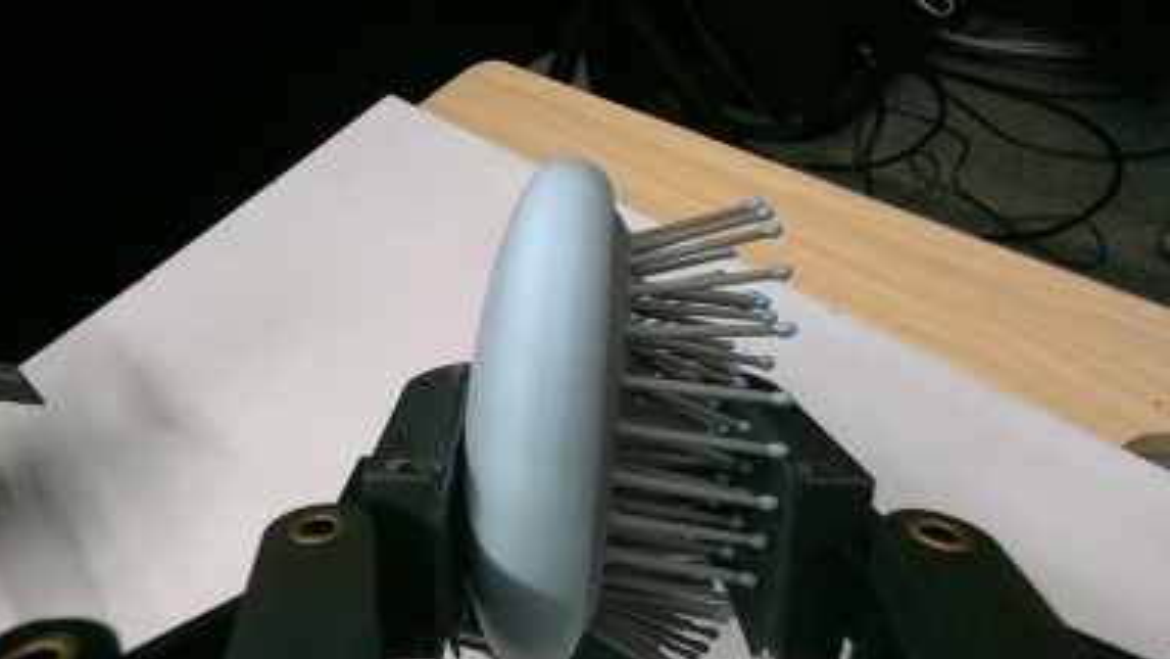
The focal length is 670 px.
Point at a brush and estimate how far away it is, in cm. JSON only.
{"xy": [589, 387], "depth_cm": 7.4}
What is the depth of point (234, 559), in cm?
33.6
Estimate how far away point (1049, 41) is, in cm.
134.2
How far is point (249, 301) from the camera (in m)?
0.451
